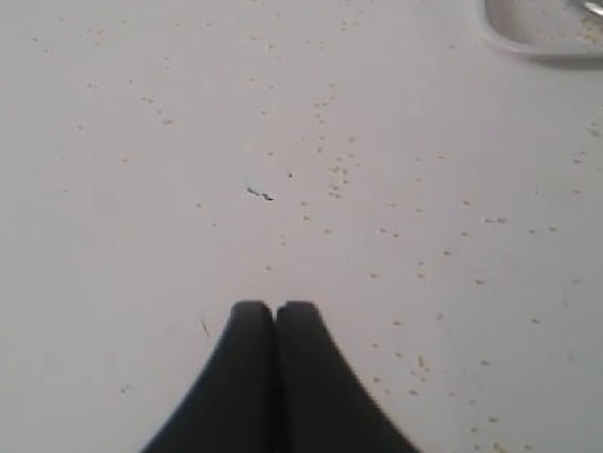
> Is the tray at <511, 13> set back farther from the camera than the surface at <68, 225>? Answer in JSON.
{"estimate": true}
